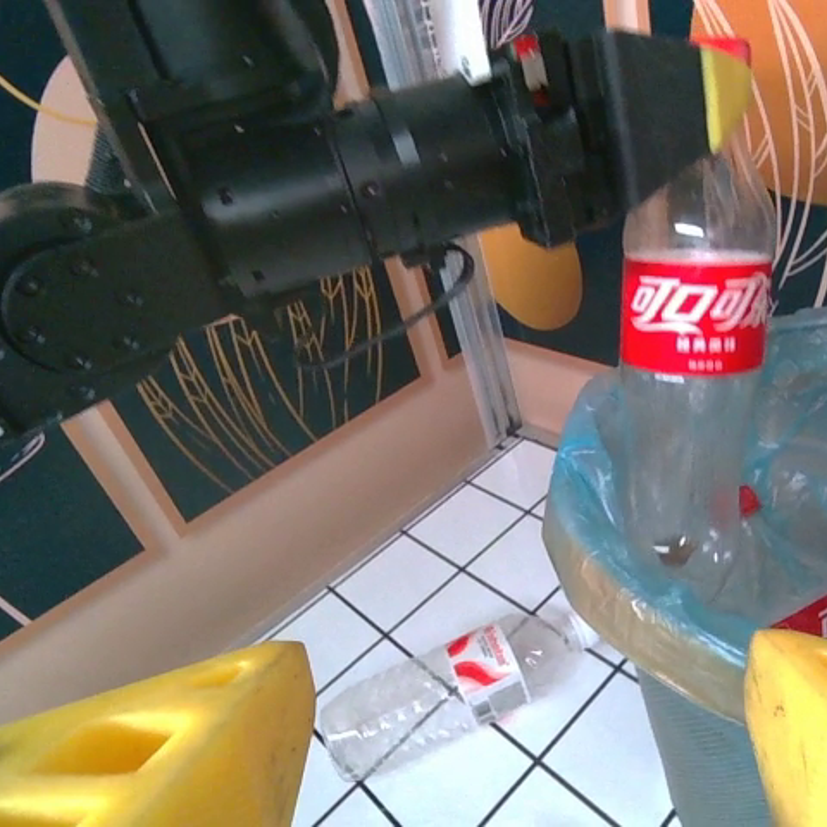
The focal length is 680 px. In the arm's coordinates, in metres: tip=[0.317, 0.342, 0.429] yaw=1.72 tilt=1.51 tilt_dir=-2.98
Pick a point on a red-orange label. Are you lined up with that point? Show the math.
Red-orange label: at (691, 314)
Spot straight below the gripper: below the image
Error right in the image ≈ 0.063 m
Error up in the image ≈ 0.182 m
Image right, in the arm's axes = (cos(yaw), sin(yaw)) = (cos(1.72), sin(1.72)) = (-0.149, 0.989)
Image up, in the arm's axes = (-sin(yaw), cos(yaw)) = (-0.989, -0.149)
Move = error right * image right + error up * image up = 0.063 * (-0.149, 0.989) + 0.182 * (-0.989, -0.149) = (-0.189, 0.035) m
New position = tip + move = (0.317, 0.342) + (-0.189, 0.035) = (0.128, 0.377) m
Length of the move = sqrt((-0.189)^2 + 0.035^2) = 0.192 m
Lined up (within 0.02 m)? 0.192 >= 0.02, so no
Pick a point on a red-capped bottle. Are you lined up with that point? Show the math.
Red-capped bottle: at (703, 236)
Spot straight below the gripper: below the image
Error right in the image ≈ 0.070 m
Error up in the image ≈ 0.185 m
Image right, in the arm's axes = (cos(yaw), sin(yaw)) = (cos(1.72), sin(1.72)) = (-0.149, 0.989)
Image up, in the arm's axes = (-sin(yaw), cos(yaw)) = (-0.989, -0.149)
Move = error right * image right + error up * image up = 0.070 * (-0.149, 0.989) + 0.185 * (-0.989, -0.149) = (-0.193, 0.042) m
New position = tip + move = (0.317, 0.342) + (-0.193, 0.042) = (0.124, 0.384) m
Length of the move = sqrt((-0.193)^2 + 0.042^2) = 0.198 m
Lined up (within 0.02 m)? 0.198 >= 0.02, so no
